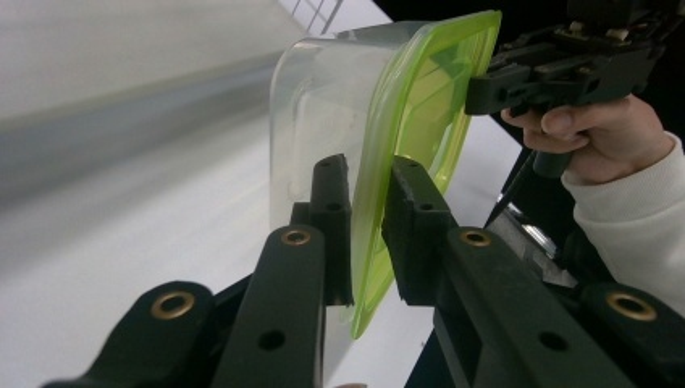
**Camera distance of the point at (x=596, y=167)?**
About 26.6 cm.

**Range to the point at (x=312, y=20)?**
About 43.6 cm.

**Could you estimate how far the point at (x=430, y=235) is from the camera?**
About 8.4 cm.

**What is the distance between the camera and the point at (x=28, y=41)?**
About 21.8 cm.

**What's the range from the camera to the point at (x=582, y=71)?**
About 19.6 cm.

**Who's farther from the camera here, the point at (x=331, y=267) or the point at (x=84, y=337)?**
The point at (x=84, y=337).

**Can you measure the point at (x=596, y=167) to the point at (x=28, y=41)?**
About 40.1 cm.

**How far off is the point at (x=312, y=20) from the point at (x=582, y=71)?**
About 33.0 cm.

